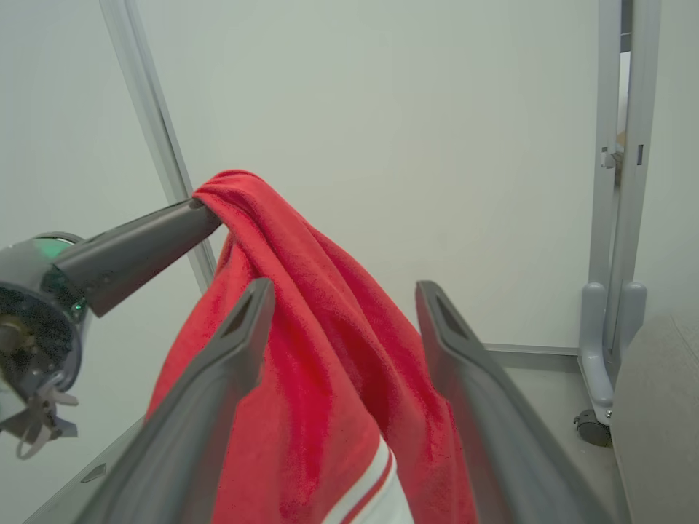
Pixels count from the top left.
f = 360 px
Prompt: Roughly how much farther back than the hanging cloth at pixel (x=318, y=379) is the point at (x=113, y=201) in millimetres?
Response: 611

Prompt: The point at (x=320, y=333) — depth in millimetres?
Response: 134

Prompt: The point at (x=124, y=431) and the hanging cloth at pixel (x=318, y=379): distance in millimetres?
Response: 866

Prompt: Does the camera see the point at (x=640, y=467) from a shorter distance than the point at (x=384, y=263)? (yes/no)
Response: yes

Prompt: Along the viewing direction, how far away is the point at (x=652, y=167) in millimetres?
Response: 619

